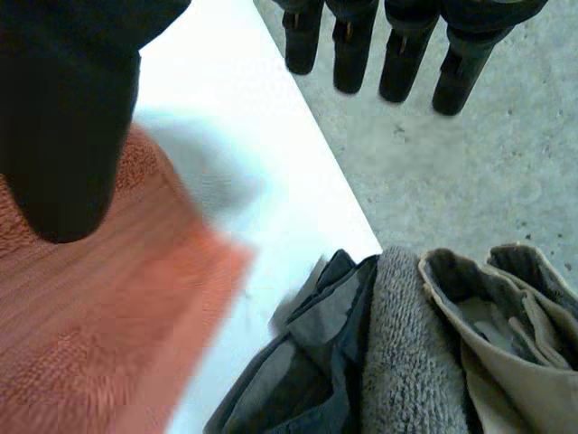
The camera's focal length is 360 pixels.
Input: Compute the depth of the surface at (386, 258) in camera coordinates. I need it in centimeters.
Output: 28.6 cm.
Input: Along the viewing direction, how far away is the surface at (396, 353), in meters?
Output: 0.176 m.
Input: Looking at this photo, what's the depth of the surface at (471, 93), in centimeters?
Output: 48.4 cm.
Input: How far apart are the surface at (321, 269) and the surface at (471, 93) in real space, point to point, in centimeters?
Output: 34.2 cm.
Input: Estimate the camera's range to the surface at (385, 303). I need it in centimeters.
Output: 22.2 cm.
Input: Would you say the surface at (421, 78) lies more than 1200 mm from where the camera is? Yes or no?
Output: No.
